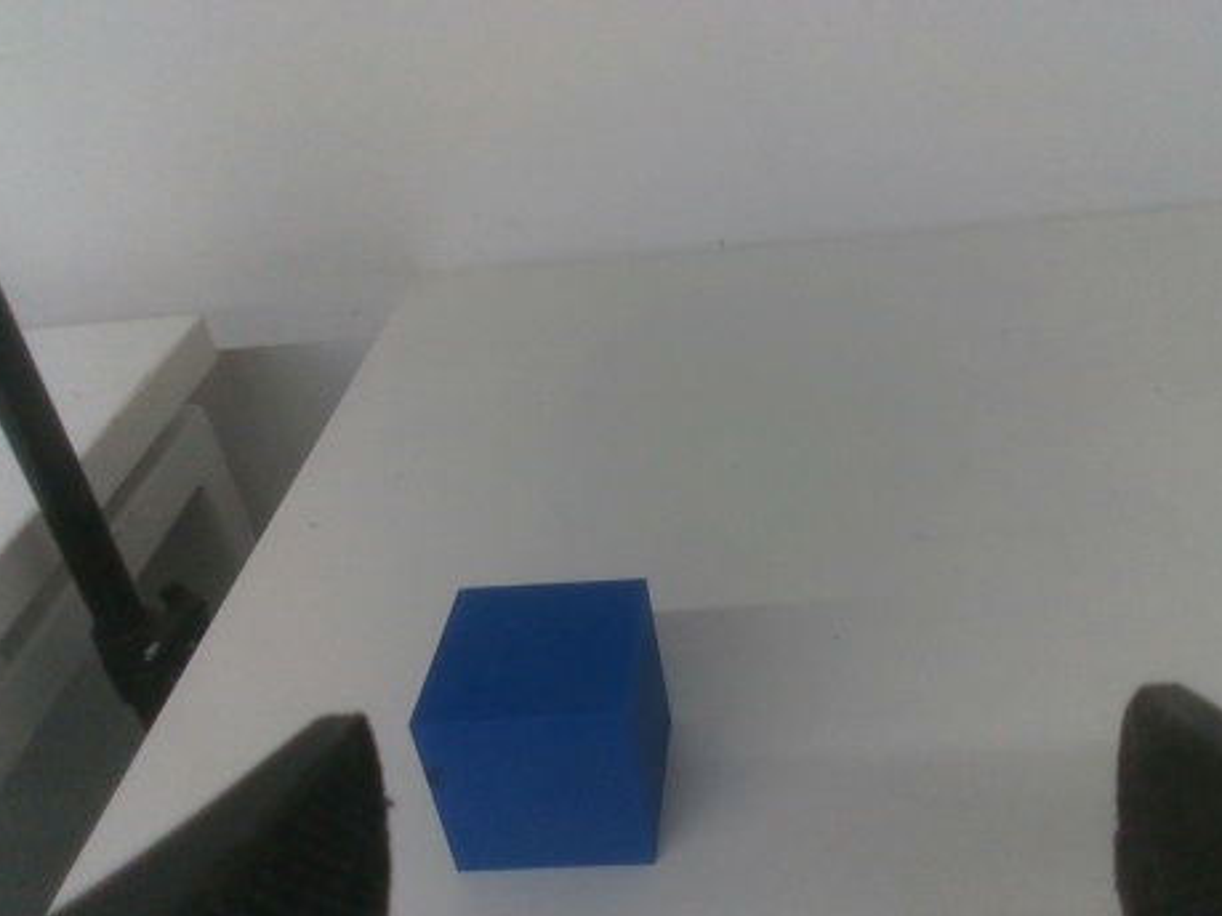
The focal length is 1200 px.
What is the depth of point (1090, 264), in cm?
54.6
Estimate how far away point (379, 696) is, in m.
0.341
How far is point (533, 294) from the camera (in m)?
0.578
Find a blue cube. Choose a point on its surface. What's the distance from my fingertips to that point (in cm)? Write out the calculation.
Where the fingertips would meet: at (765, 793), depth ~ 11.9 cm
Blue cube: at (544, 709), depth ~ 25.2 cm
Forward = object depth - fingertip depth = 25.2 - 11.9 = 13.3 cm
Right of the fingertips ~ -4.2 cm
Down from the fingertips ~ 1.7 cm
Total distance = sqrt(forward**2 + right**2 + down**2) = sqrt(13.3**2 + (-4.2)**2 + 1.7**2) = 14.1 cm
